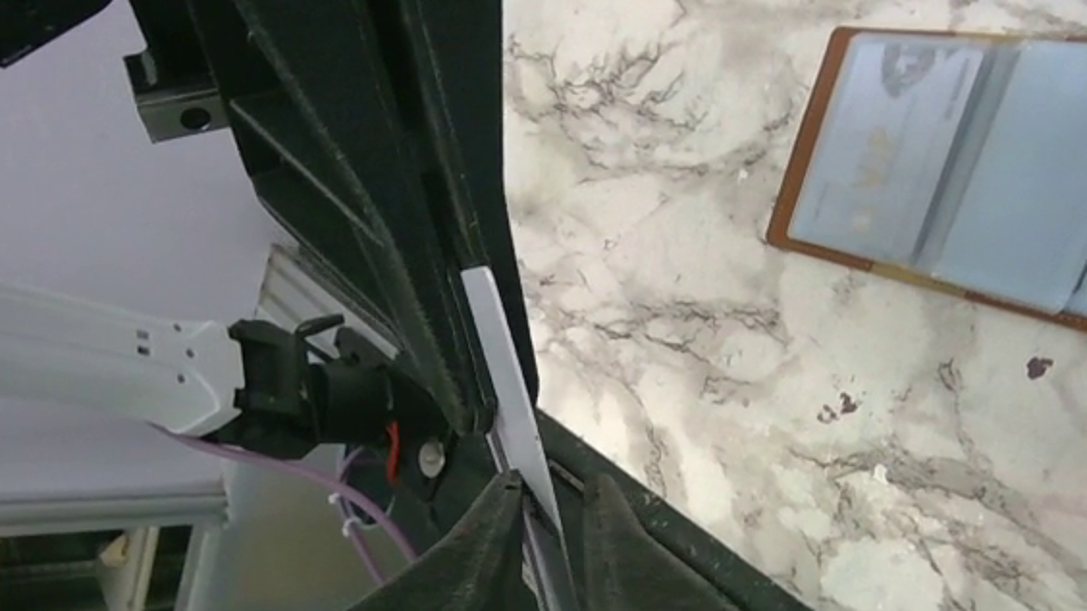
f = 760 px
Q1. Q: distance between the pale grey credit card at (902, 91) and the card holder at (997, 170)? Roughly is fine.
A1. 2 in.

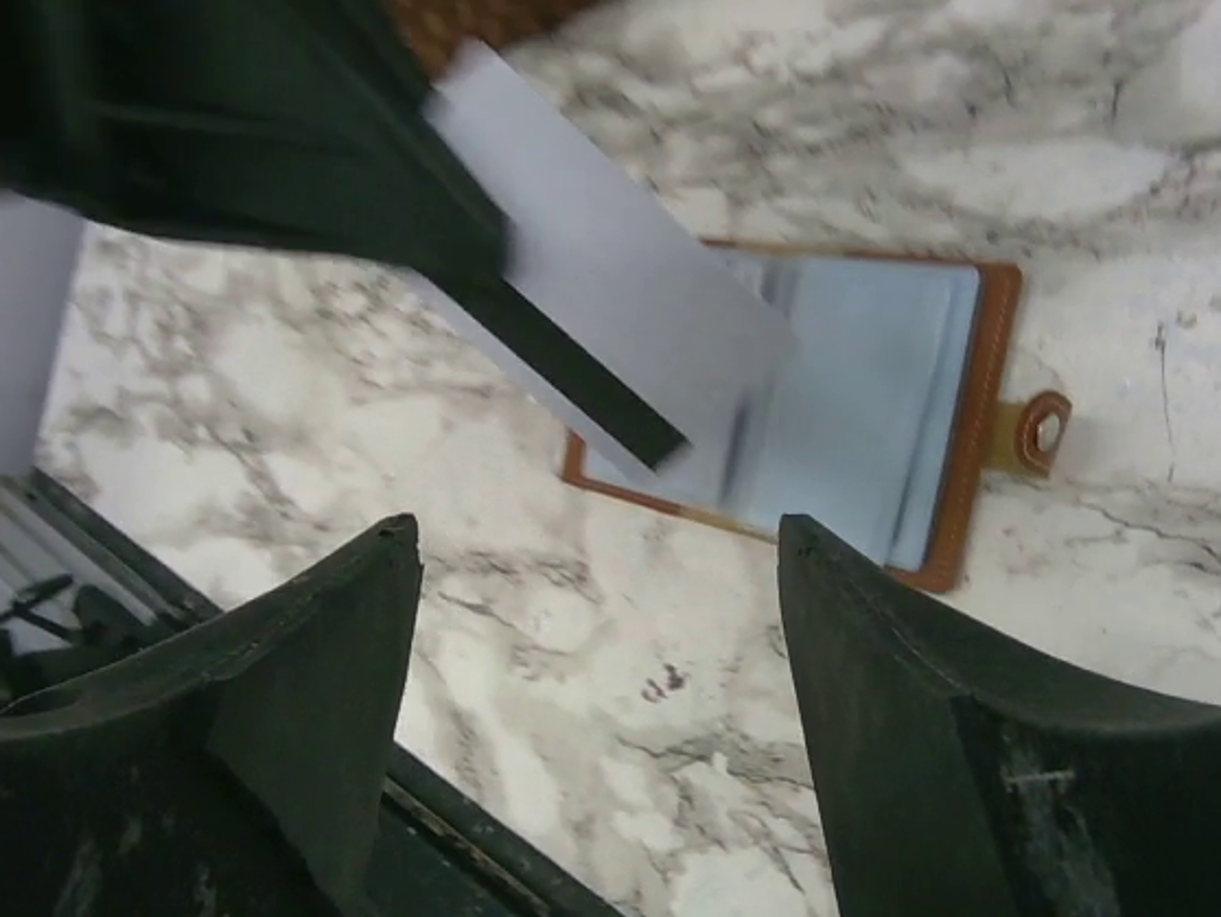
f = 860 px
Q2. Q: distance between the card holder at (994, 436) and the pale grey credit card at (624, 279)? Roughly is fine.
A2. 6 in.

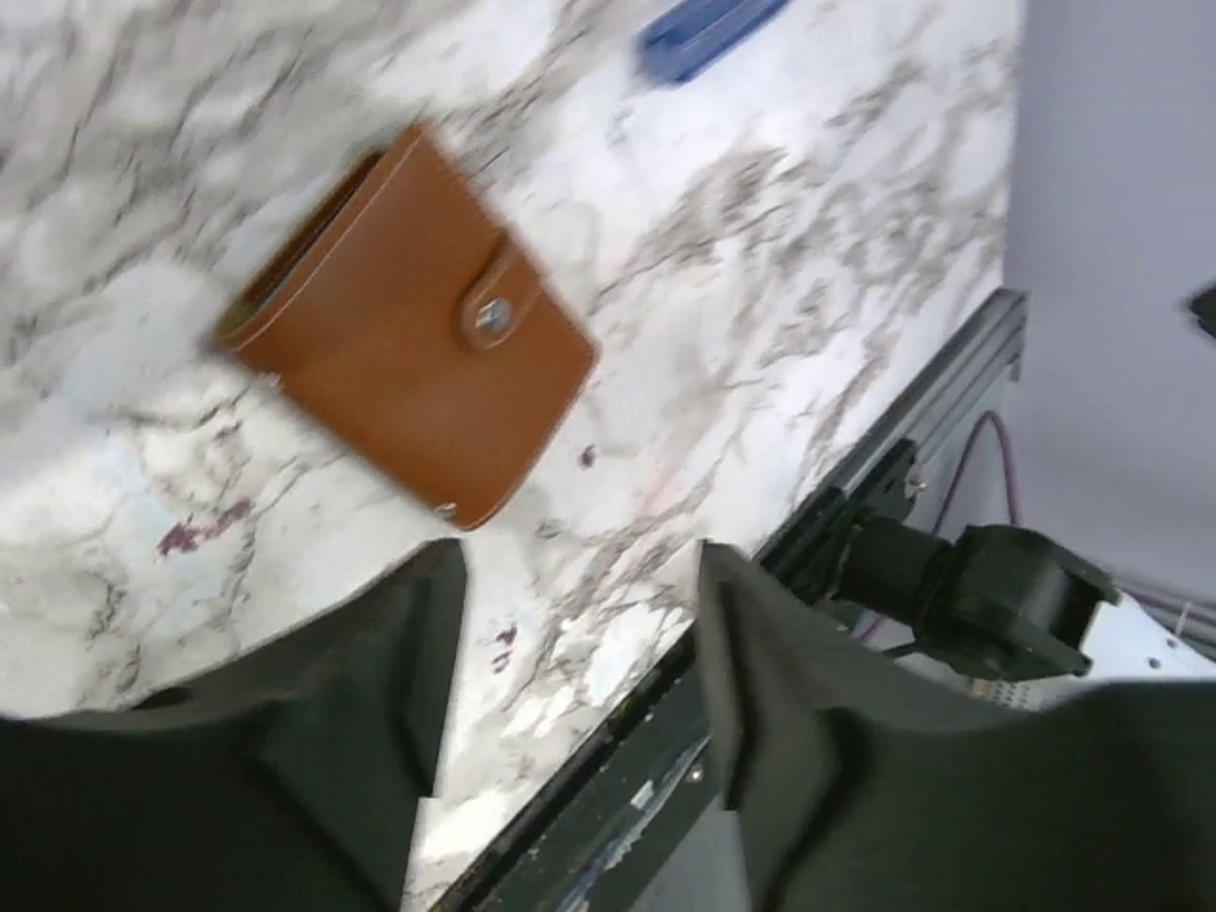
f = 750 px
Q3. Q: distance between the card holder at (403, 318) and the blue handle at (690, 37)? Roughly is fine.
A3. 6 in.

